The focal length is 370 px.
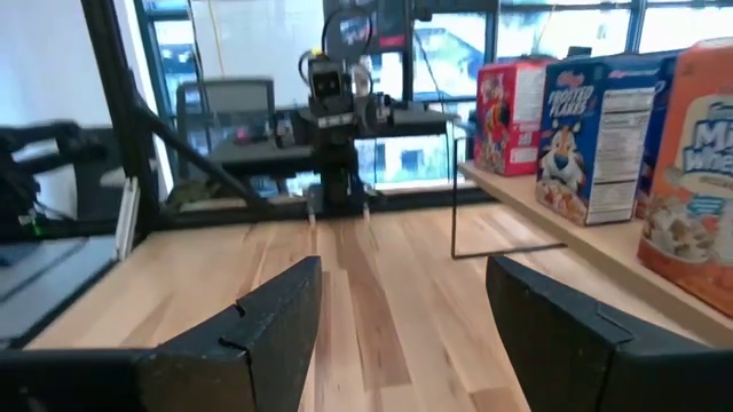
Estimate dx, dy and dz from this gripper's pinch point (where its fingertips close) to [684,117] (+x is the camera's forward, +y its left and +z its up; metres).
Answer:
(0.083, -0.152, 0.065)

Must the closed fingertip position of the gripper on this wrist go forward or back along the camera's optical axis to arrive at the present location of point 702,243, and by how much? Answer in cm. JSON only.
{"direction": "forward", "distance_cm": 7.5}

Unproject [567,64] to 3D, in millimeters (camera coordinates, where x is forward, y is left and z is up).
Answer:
(286, -151, 111)

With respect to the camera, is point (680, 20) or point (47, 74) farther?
point (680, 20)

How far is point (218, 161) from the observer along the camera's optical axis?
1071 millimetres

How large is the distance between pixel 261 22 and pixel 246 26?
121mm

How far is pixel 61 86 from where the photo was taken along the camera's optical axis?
2.975 meters

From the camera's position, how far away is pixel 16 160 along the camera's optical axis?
28.07 inches

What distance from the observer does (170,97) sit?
3350mm

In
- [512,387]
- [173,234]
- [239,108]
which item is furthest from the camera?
[239,108]

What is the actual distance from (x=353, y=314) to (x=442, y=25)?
351.0 centimetres

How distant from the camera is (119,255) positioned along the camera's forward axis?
2.026 feet

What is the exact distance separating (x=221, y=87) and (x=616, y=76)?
1.843 m

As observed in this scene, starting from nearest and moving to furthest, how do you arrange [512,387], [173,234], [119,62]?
1. [512,387]
2. [119,62]
3. [173,234]

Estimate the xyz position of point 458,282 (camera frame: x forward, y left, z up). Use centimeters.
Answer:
(50.1, -11.6, -10.1)

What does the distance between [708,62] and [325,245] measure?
528mm

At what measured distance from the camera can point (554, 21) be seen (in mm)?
3440

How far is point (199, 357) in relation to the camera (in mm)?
47

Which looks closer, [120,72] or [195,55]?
[120,72]

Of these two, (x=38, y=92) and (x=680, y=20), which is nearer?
(x=38, y=92)

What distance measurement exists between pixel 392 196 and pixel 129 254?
1.652ft

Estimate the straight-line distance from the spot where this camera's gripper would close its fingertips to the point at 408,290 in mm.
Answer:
390

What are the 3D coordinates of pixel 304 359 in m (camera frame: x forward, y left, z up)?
(0.088, 0.016, -0.037)

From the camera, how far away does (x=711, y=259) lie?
180mm

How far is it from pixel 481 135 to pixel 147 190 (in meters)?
0.609

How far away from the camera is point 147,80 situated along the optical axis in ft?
10.700

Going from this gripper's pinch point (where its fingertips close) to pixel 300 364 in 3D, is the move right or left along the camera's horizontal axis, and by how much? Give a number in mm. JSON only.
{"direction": "left", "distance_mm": 27}
